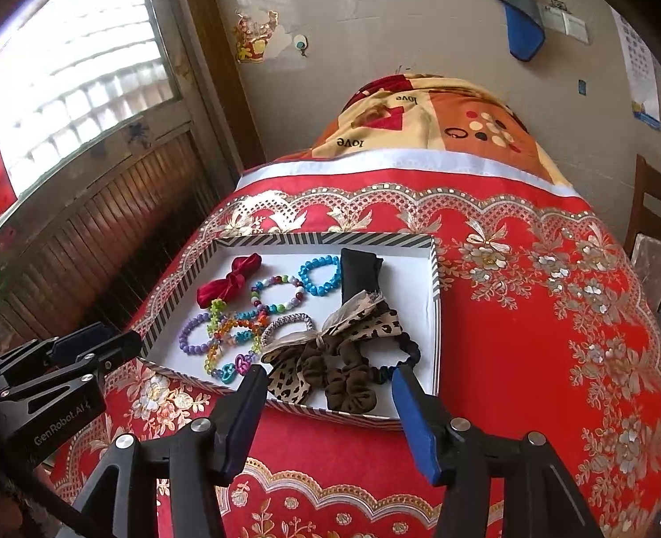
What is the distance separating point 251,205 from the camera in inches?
19.83

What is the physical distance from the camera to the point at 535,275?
28.6cm

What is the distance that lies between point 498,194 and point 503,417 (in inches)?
13.48

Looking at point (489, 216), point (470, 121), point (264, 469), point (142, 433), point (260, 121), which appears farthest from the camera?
point (260, 121)

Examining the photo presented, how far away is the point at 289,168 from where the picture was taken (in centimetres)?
51.5

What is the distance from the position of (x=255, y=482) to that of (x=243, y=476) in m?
0.014

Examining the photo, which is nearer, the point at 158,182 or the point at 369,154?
the point at 369,154

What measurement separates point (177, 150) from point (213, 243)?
0.373m

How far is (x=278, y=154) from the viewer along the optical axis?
85.8 centimetres

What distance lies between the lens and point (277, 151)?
85.3 cm

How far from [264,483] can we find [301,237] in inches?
11.74

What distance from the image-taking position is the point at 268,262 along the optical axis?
389 mm

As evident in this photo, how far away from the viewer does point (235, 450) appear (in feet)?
0.221

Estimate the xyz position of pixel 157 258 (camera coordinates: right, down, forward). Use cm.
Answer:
(-40.6, -3.7, 55.1)

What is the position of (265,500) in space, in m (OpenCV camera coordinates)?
(-0.054, 0.188, 0.160)

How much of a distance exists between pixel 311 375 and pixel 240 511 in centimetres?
14.4

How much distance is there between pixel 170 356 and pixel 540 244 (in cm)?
54.4

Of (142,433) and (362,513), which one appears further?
(142,433)

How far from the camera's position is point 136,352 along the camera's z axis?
0.143m

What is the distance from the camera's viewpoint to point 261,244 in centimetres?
39.6

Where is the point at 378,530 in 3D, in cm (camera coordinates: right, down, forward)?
(3.8, 19.2, 13.1)

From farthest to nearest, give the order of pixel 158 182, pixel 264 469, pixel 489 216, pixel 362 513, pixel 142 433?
pixel 158 182
pixel 489 216
pixel 142 433
pixel 264 469
pixel 362 513

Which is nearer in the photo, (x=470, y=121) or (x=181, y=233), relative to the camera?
(x=470, y=121)
